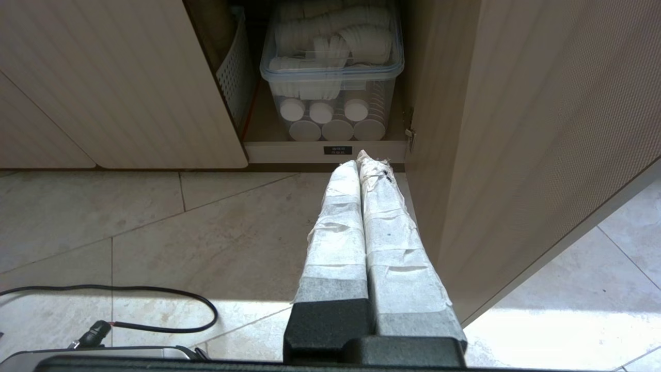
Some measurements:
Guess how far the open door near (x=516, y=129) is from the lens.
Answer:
31.5 cm
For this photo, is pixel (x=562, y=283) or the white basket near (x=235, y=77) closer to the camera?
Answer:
pixel (x=562, y=283)
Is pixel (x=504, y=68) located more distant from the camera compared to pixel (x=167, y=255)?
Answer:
nope
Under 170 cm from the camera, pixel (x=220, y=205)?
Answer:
yep
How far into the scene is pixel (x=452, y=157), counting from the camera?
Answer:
49.2 cm
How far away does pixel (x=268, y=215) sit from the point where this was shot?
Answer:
84.3 cm
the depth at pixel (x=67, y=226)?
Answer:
85.5 cm
